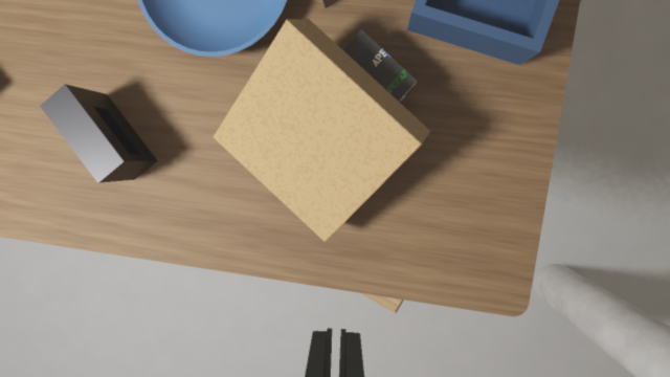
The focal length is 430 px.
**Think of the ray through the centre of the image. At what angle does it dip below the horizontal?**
83°.

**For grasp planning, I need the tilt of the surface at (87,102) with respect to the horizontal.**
90°.

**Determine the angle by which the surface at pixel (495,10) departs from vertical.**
90°.

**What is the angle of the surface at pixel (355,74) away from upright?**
24°.

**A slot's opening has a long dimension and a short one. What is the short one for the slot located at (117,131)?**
1.5 cm.

